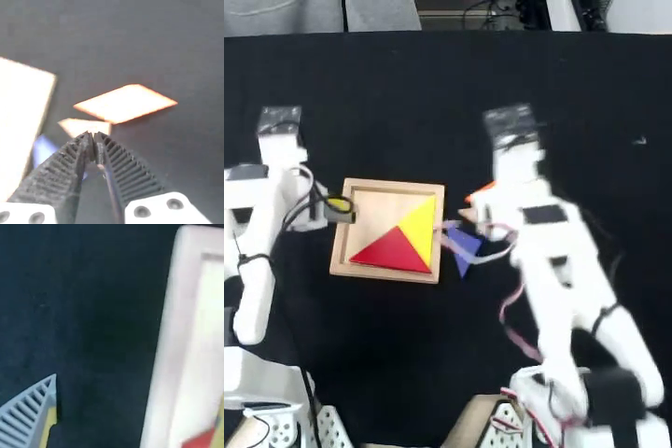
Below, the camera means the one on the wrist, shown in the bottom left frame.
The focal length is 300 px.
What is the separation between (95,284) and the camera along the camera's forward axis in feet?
0.449

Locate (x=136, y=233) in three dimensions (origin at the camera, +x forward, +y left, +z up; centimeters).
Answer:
(13.4, -1.0, 4.4)

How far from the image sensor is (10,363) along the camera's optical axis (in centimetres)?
14.0

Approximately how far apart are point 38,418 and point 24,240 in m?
0.077

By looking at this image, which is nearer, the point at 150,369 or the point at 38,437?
the point at 38,437

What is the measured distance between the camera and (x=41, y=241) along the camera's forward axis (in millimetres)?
130

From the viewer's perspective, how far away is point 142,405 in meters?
0.151

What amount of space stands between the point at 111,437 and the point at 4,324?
7.7 cm

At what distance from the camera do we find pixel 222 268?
13.8 centimetres

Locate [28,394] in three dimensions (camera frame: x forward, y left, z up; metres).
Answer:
(0.107, 0.030, -0.021)

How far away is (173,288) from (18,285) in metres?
0.068

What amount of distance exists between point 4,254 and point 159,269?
0.225ft

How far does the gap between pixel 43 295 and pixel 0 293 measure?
0.76 inches

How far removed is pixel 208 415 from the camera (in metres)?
0.153

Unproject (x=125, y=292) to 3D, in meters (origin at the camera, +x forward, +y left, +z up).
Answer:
(0.139, -0.006, 0.020)

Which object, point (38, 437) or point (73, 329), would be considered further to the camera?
point (73, 329)

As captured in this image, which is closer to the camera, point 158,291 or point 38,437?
point 38,437

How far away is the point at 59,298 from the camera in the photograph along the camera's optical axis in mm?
136

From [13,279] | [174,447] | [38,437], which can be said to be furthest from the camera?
[174,447]

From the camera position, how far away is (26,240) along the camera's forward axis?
12.9 cm

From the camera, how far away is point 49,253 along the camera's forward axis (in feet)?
0.431

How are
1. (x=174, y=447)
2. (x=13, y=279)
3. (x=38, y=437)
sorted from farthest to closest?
(x=174, y=447) > (x=13, y=279) > (x=38, y=437)

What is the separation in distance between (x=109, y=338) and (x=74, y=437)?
0.053 meters
